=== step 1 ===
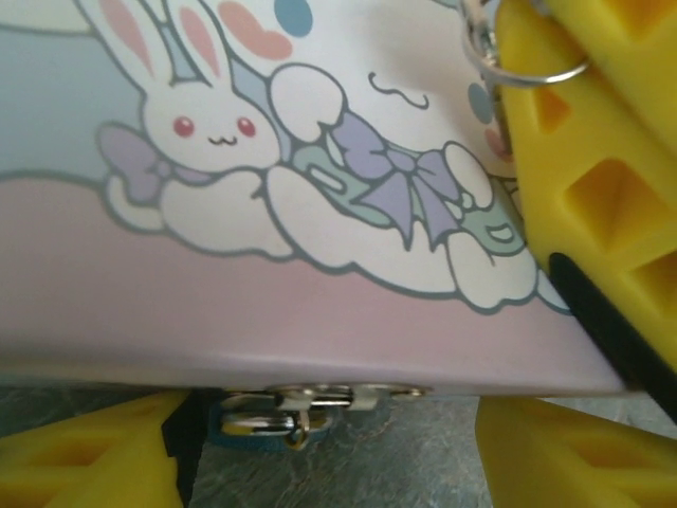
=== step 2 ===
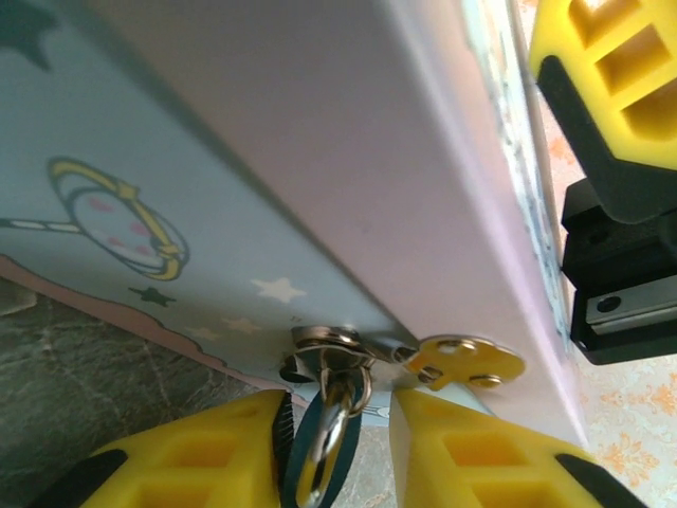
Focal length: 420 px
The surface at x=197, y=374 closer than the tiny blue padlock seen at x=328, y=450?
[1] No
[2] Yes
[1] No
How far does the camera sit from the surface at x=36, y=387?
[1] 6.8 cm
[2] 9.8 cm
[1] 6.8 cm
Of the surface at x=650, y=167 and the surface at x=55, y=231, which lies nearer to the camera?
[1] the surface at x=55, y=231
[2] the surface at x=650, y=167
[1] the surface at x=55, y=231
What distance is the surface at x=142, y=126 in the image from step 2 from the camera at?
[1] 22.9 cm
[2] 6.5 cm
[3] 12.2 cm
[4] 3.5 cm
[4] 3.5 cm
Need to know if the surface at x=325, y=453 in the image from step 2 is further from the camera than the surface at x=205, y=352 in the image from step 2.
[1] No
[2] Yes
[1] No
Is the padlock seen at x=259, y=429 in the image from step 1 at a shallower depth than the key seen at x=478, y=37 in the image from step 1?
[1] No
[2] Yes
[1] No
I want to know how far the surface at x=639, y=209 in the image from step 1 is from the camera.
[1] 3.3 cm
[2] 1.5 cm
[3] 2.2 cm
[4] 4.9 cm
[4] 4.9 cm
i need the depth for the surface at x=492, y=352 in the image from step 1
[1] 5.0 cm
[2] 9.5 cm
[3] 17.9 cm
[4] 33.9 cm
[1] 5.0 cm
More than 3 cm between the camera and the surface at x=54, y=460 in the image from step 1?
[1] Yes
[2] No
[1] Yes
